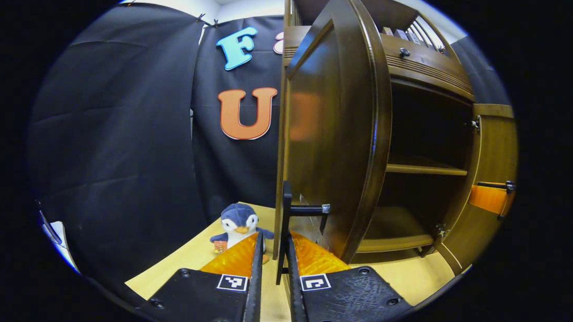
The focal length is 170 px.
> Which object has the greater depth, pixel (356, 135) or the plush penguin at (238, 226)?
the plush penguin at (238, 226)
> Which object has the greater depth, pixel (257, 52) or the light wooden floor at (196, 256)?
pixel (257, 52)
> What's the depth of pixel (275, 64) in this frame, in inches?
26.6 inches
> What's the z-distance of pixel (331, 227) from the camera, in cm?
13.1 centimeters
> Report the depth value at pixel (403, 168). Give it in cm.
28.4 centimeters
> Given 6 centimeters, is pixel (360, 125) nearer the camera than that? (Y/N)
N
